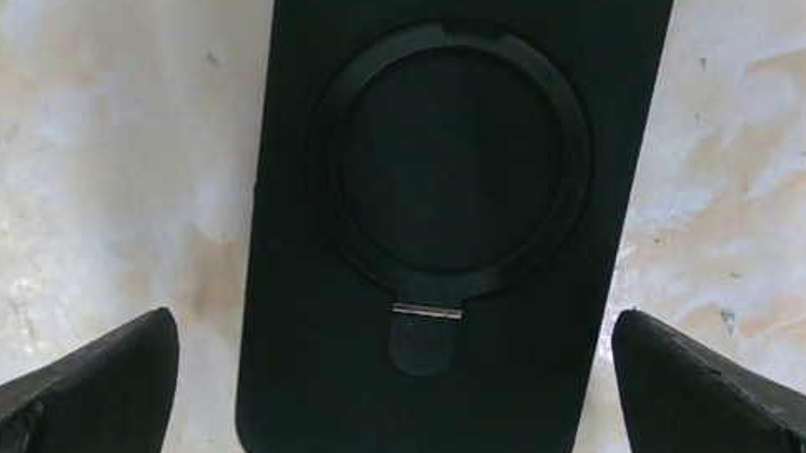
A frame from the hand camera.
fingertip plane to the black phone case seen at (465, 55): 3 centimeters
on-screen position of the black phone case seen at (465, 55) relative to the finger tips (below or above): above
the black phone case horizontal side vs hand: right
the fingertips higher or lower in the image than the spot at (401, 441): higher
